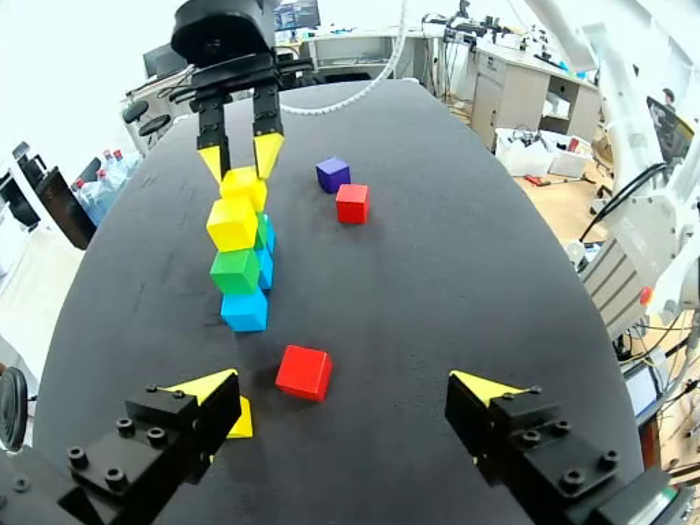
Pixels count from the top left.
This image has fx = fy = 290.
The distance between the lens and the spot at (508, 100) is 58.0 inches.
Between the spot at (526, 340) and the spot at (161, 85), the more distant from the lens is the spot at (161, 85).
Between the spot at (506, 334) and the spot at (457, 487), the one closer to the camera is the spot at (457, 487).
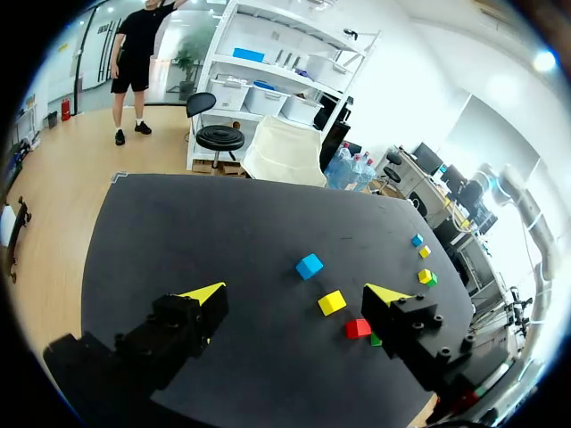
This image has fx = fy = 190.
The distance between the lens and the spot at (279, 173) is 49.6 inches.
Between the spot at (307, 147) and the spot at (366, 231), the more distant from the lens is the spot at (307, 147).
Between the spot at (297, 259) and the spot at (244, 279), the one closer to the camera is the spot at (244, 279).
